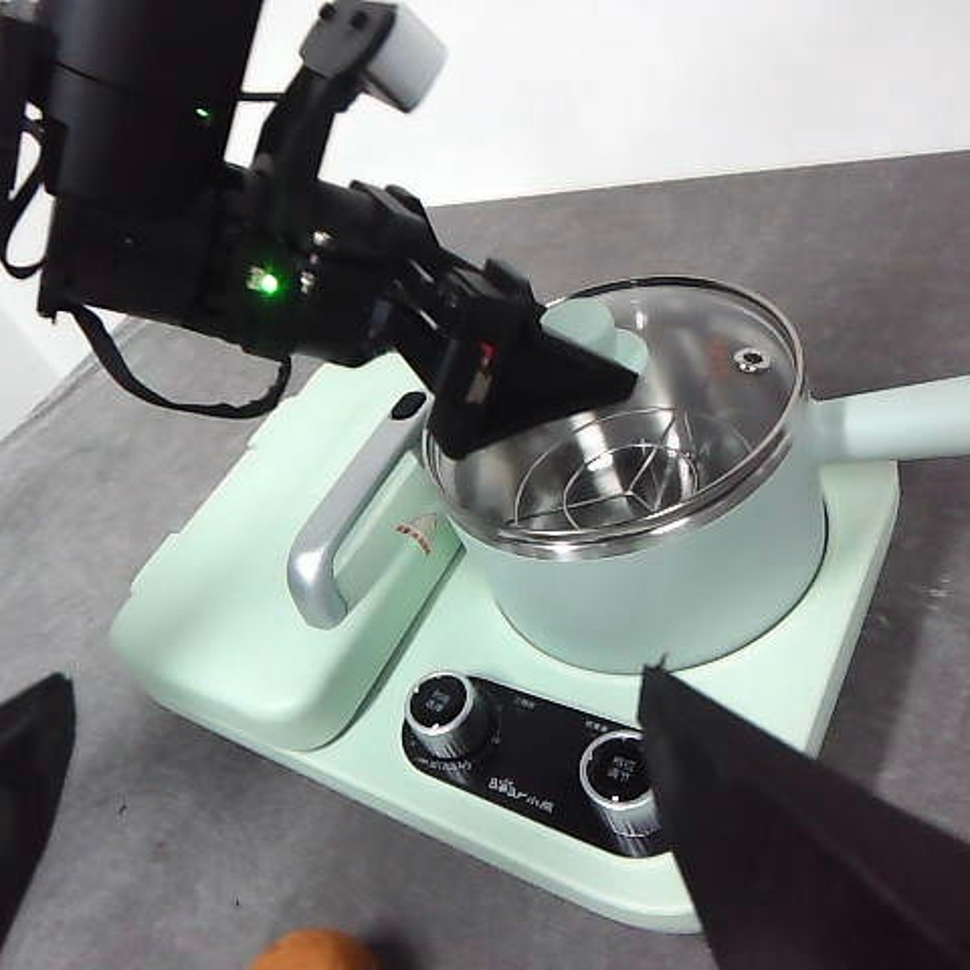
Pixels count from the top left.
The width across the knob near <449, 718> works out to 3.8 cm.
